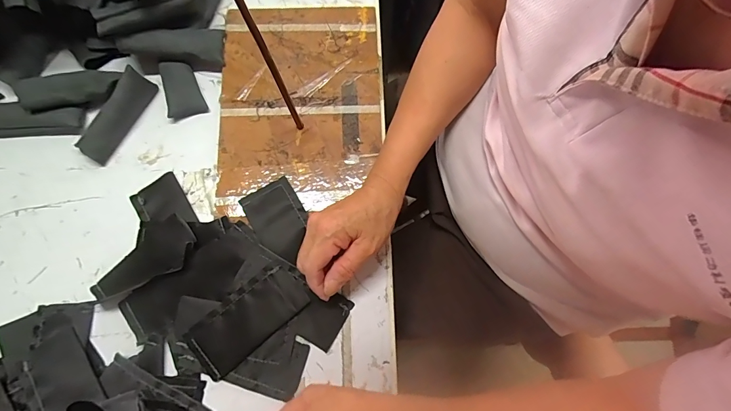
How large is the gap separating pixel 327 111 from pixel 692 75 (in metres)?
0.319

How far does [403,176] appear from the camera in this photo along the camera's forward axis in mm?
352

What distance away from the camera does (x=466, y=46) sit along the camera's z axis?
0.352 m

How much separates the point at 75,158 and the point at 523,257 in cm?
48.9

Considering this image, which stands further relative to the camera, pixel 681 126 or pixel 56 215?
pixel 56 215

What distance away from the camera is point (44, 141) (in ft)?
1.370

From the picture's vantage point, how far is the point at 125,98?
39.6cm

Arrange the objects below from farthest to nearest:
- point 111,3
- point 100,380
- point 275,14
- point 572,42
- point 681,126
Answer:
point 275,14 > point 111,3 > point 100,380 > point 572,42 > point 681,126

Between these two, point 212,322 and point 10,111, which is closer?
point 212,322

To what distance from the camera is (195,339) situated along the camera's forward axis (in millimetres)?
359

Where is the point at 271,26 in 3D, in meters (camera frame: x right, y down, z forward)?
(-0.111, -0.212, 0.439)

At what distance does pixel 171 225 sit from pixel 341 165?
187 mm

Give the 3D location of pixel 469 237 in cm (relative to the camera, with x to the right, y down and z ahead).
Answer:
(11.5, 3.6, 41.0)

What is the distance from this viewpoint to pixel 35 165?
410 millimetres

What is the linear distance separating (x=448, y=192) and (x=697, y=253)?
0.251 m

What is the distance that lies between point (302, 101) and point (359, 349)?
0.272 metres

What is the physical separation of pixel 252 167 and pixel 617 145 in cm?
32.6

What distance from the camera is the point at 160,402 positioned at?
13.53 inches

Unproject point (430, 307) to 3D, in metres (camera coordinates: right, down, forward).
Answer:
(0.084, 0.131, 0.475)

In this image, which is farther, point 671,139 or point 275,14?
point 275,14

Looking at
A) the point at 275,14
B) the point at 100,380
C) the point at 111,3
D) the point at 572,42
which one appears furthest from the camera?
the point at 275,14

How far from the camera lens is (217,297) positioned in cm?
36.7

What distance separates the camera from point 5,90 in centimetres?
42.7
